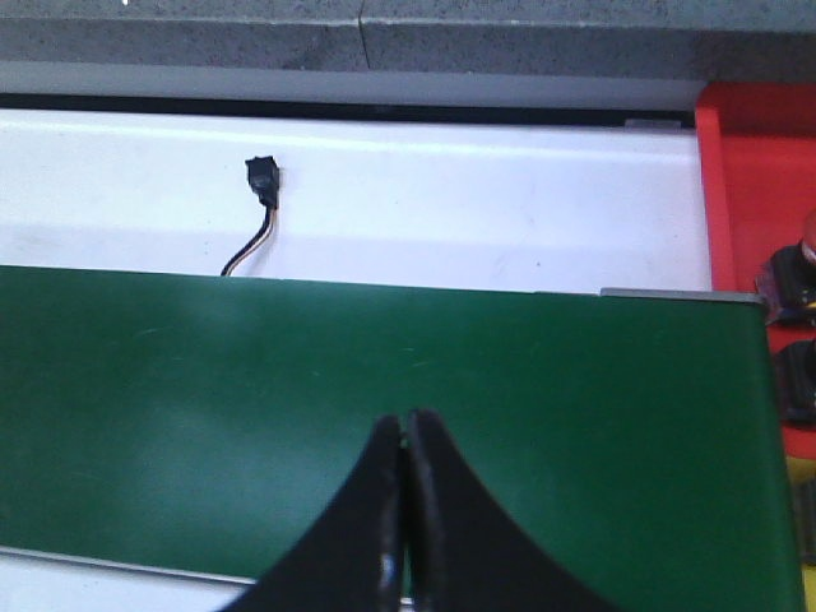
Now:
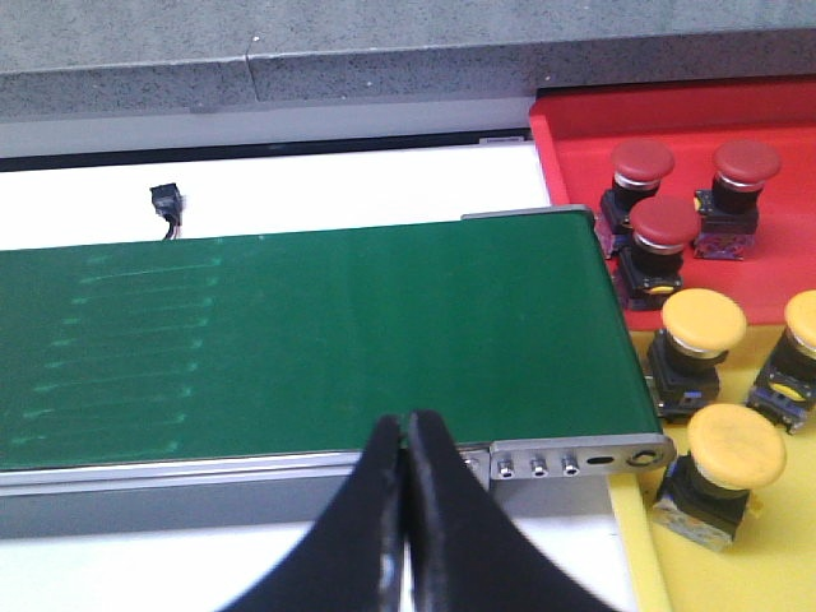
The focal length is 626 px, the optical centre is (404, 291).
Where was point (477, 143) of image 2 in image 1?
[622, 125]
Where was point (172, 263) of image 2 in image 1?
[268, 310]
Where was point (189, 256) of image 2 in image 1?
[286, 304]
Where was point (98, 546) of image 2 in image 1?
[191, 592]
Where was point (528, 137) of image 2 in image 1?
[688, 123]
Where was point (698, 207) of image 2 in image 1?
out of view
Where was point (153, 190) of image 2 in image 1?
[249, 164]
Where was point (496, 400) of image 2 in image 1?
[619, 570]
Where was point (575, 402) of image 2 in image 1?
[713, 589]
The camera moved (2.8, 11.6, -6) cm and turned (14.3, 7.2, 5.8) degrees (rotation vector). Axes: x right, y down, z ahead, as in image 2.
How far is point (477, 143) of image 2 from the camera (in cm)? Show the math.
Match in image 1: (622, 125)
Lens distortion: small
Without the rotation = (622, 125) rotated by (-14.3, -7.2, -5.8) degrees = (522, 272)
Parallax in y = 272 - 143 = 129 px
Pixels from centre = 272 - 291 = -19 px
Depth = (focal length · move down - pixels from centre · move ahead) / parallax = (626 · 11.6 - (-19) · (-6)) / 129 = (7261.6 - 114) / 129 = 7147.6 / 129 = 55.4 cm
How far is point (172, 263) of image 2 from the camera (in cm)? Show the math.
Match in image 1: (268, 310)
Lens distortion: small
Without the rotation = (268, 310) rotated by (-14.3, -7.2, -5.8) degrees = (186, 494)
Parallax in y = 494 - 263 = 231 px
Pixels from centre = 494 - 291 = 203 px
Depth = (focal length · move down - pixels from centre · move ahead) / parallax = (626 · 11.6 - 203 · (-6)) / 231 = (7261.6 - (-1218)) / 231 = 8479.6 / 231 = 36.7 cm
